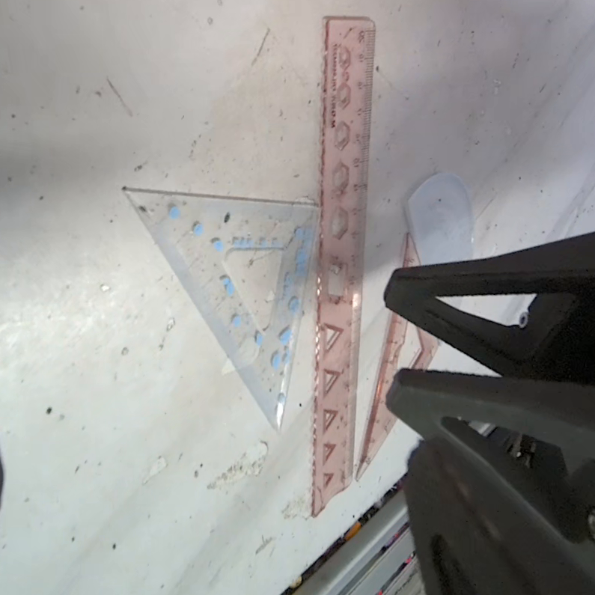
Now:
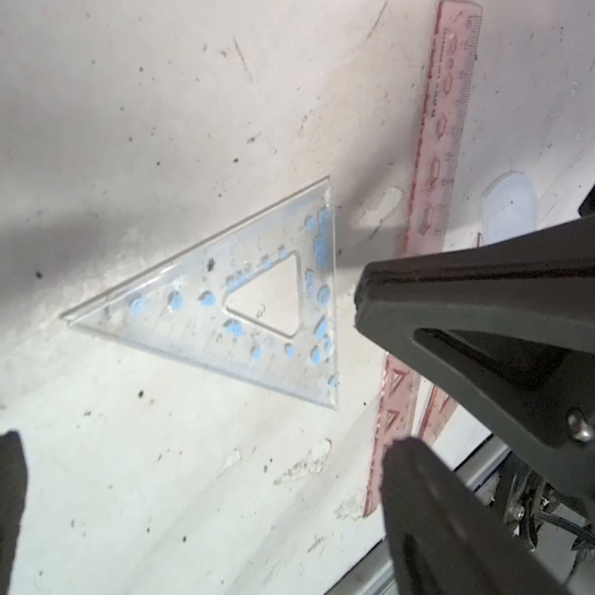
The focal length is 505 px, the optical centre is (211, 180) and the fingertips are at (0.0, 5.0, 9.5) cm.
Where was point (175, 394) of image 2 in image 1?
[86, 408]
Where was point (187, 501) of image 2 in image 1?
[113, 508]
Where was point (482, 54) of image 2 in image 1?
[383, 65]
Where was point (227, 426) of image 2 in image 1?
[148, 435]
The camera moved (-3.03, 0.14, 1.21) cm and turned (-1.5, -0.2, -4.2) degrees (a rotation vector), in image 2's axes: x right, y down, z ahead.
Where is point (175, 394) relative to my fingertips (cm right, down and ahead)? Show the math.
In image 1: (86, 408)
Lens distortion: small
Without the rotation = (86, 408) rotated by (1.5, 0.2, 4.2) degrees = (74, 383)
Disparity in x = 74 − 175 = -101 px
Pixels from centre = 74 − 211 = -137 px
Depth = (focal length × move right − pixels from centre × move ahead) / disparity = (505 × (-3.03) − (-137) × 1.21) / (-101) = (-1530.15 − (-165.77)) / (-101) = -1364.38 / (-101) = 13.5 cm
Right of the camera ≈ -0.9 cm
Down from the camera ≈ 5.4 cm
From the fingertips = (right, down, depth) − fingertips = (-0.9, 5.4, 13.5) − (0.0, 5.0, 9.5) = (-0.9, 0.4, 4.0) cm
Between the fingers? no
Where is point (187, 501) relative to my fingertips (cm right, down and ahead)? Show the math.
In image 1: (113, 508)
Lens distortion: small
Without the rotation = (113, 508) rotated by (1.5, 0.2, 4.2) degrees = (94, 481)
Disparity in x = 94 − 187 = -93 px
Pixels from centre = 94 − 211 = -117 px
Depth = (focal length × move right − pixels from centre × move ahead) / disparity = (505 × (-3.03) − (-117) × 1.21) / (-93) = (-1530.15 − (-141.57)) / (-93) = -1388.58 / (-93) = 14.9 cm
Right of the camera ≈ -0.7 cm
Down from the camera ≈ 8.9 cm
From the fingertips = (right, down, depth) − fingertips = (-0.7, 8.9, 14.9) − (0.0, 5.0, 9.5) = (-0.7, 3.9, 5.4) cm
Between the fingers? no
